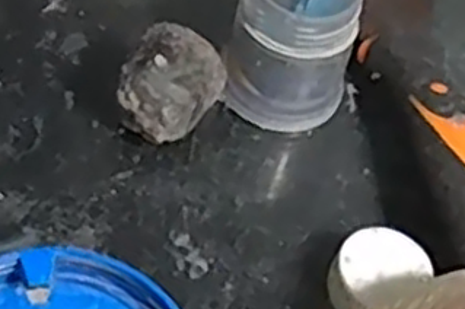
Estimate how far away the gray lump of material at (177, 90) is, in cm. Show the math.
Endpoints: (201, 35), (136, 133)
Actual size ≈ 3.9 cm
Size in pixels = sqrt((201 - 136)^2 + (133 - 35)^2) = 118 px
Focal length ≈ 910 px
Distance from the camera = focal length * actual size / size in pixels = 910 * 3.9 / 118 = 30.1 cm
